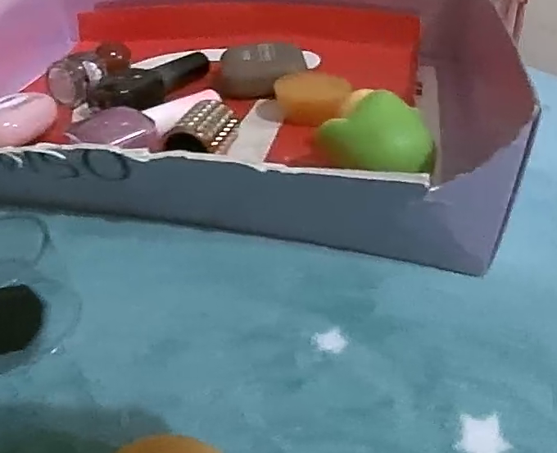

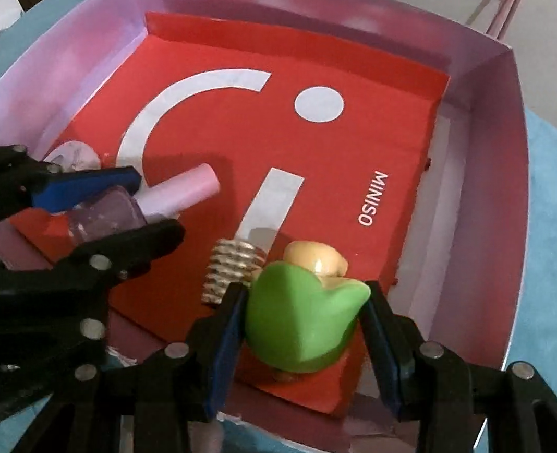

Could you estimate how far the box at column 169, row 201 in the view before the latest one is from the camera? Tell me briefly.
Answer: Close to 17.8 cm.
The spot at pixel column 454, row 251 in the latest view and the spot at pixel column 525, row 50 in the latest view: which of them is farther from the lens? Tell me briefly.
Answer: the spot at pixel column 525, row 50 in the latest view
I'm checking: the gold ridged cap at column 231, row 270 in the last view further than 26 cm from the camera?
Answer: no
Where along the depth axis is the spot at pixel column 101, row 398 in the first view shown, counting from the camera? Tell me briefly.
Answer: 13.3 cm from the camera.
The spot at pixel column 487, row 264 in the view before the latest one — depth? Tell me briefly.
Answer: Roughly 16.7 cm from the viewpoint.
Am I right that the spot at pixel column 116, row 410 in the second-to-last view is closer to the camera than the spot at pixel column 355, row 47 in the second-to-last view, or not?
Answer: yes
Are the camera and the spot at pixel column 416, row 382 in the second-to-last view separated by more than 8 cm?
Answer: yes
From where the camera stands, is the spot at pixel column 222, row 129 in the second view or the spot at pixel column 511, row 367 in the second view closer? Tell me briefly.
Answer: The spot at pixel column 511, row 367 in the second view, I think.
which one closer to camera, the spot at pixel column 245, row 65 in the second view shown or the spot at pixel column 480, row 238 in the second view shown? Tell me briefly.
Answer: Looks like the spot at pixel column 480, row 238 in the second view shown.
